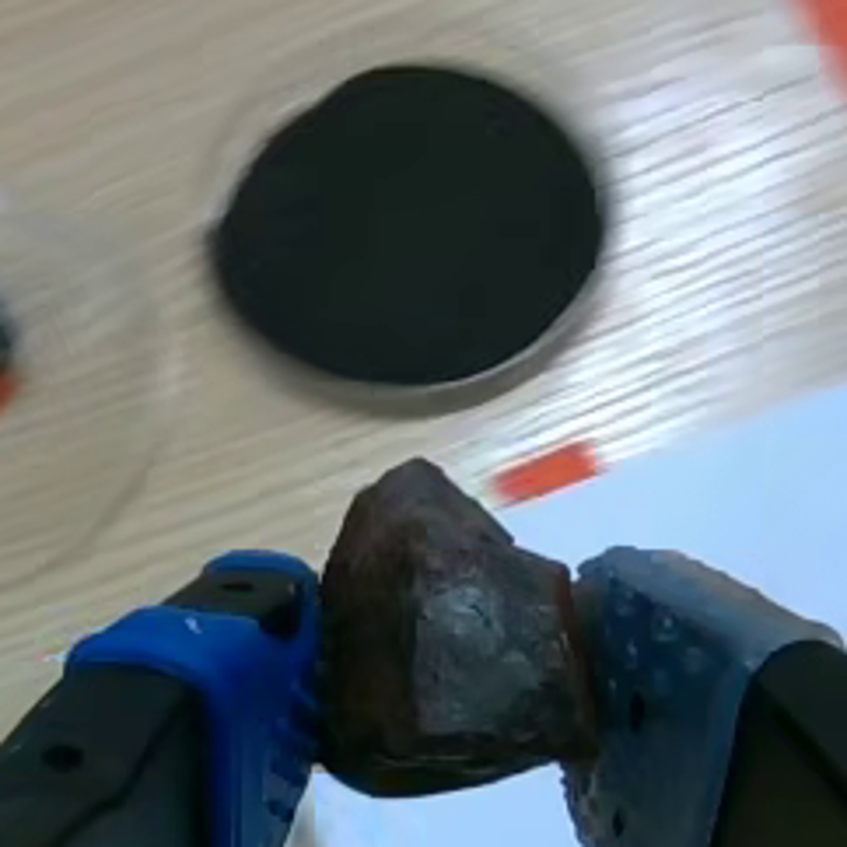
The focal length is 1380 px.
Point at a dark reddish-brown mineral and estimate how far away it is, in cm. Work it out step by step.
Location: (449, 656)
Edges: (407, 465), (470, 784)
Apparent span = √((470 - 407)² + (784 - 465)²) = 325 px
Physical span ≈ 3.2 cm
Distance = focal length · physical span / apparent span = 1380 · 3.2 / 325 = 13.6 cm
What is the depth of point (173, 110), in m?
0.30
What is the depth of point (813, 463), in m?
0.26
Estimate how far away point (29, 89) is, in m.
0.31
